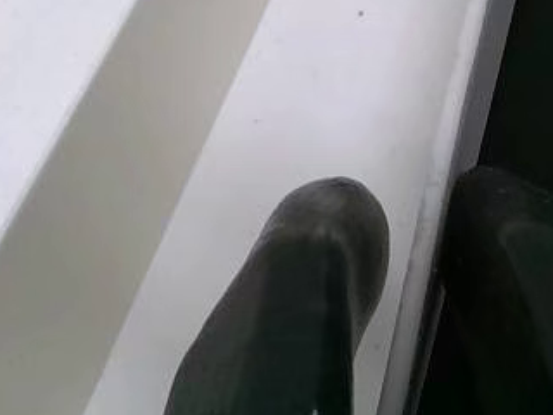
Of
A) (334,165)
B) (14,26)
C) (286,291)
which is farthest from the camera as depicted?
(14,26)

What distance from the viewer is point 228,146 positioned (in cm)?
16.5

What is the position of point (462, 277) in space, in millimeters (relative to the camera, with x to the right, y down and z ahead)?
(22, 8, 83)

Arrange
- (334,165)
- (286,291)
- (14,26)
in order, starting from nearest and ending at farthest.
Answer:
(286,291) < (334,165) < (14,26)

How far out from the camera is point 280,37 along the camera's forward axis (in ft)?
0.576

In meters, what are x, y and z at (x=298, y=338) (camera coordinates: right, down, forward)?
(0.002, 0.012, 0.063)

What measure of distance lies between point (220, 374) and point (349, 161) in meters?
0.095

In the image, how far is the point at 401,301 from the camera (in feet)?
0.281

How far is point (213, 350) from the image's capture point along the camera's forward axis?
68 millimetres

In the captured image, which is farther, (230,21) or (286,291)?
(230,21)

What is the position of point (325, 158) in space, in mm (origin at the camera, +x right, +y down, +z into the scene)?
(11, -11, 156)

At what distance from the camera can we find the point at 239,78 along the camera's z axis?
17.3 cm

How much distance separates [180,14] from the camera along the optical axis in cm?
16.2

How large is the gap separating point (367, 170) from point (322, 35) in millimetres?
41

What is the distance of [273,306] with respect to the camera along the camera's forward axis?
0.219 feet

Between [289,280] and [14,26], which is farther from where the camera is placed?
[14,26]

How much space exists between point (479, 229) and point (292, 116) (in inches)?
3.55

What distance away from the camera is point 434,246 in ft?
0.286

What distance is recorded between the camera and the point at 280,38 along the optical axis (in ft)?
0.575

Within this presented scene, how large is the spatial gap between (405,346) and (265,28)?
113mm

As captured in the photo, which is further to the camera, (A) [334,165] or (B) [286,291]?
(A) [334,165]

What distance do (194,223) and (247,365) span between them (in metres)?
0.098

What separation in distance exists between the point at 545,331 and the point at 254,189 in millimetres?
102
